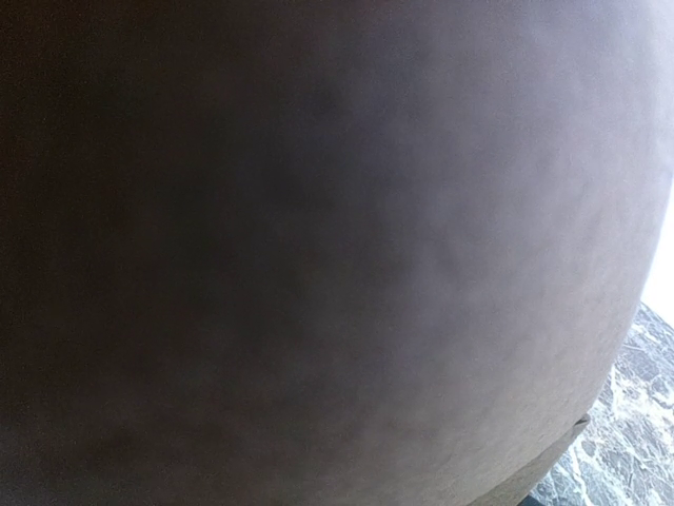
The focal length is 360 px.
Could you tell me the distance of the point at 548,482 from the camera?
185 millimetres

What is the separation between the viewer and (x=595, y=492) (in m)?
0.17

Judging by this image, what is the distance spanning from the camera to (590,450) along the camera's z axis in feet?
0.67

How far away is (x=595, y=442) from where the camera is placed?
0.692 feet
